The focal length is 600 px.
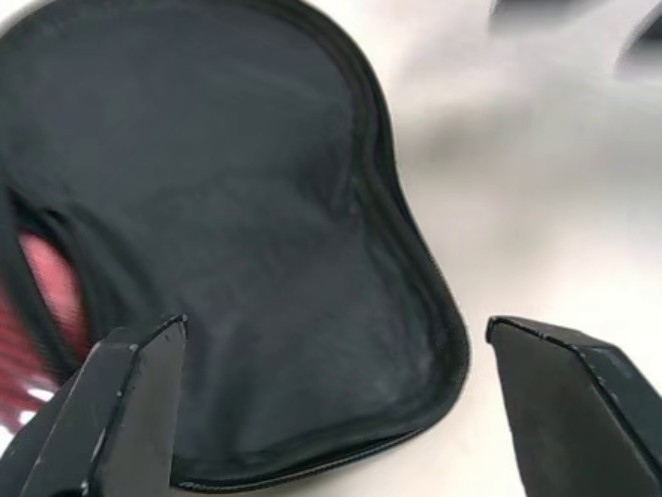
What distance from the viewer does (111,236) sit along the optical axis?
0.21 metres

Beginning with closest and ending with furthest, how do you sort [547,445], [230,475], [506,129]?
[547,445]
[230,475]
[506,129]

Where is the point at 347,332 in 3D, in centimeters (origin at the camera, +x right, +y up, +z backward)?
(0.6, -2.9, -20.4)

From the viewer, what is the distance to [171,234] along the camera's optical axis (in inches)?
8.42

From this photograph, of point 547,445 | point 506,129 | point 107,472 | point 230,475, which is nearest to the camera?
point 107,472

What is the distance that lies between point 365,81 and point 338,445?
16.8cm

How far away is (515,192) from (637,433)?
208mm

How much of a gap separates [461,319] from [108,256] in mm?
125

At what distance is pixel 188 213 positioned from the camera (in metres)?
0.22

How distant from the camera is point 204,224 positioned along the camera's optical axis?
21.9 cm

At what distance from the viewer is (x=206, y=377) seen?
7.28 inches

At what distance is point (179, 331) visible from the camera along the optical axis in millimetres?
99

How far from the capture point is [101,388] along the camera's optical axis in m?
0.07

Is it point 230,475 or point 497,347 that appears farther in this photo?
point 230,475

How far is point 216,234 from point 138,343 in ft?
0.47

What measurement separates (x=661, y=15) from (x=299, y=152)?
131 millimetres

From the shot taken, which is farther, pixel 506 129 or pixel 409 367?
pixel 506 129

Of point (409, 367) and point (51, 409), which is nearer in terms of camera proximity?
point (51, 409)

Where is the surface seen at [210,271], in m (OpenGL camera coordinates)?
(-0.042, -0.008, -0.208)

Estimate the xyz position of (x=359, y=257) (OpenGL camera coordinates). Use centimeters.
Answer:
(1.0, -0.4, -22.4)

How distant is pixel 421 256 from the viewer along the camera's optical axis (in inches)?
8.89

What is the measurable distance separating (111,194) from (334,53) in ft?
0.42

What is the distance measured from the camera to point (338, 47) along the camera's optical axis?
11.32 inches
